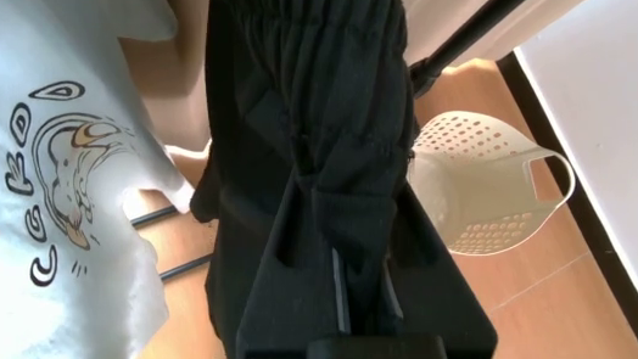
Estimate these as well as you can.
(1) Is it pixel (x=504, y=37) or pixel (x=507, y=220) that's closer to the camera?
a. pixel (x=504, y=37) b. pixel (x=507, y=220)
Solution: b
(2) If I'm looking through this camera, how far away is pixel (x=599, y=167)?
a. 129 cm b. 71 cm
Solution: a
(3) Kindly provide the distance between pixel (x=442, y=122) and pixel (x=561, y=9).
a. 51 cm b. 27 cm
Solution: a
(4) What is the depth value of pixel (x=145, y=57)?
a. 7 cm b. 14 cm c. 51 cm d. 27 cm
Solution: c
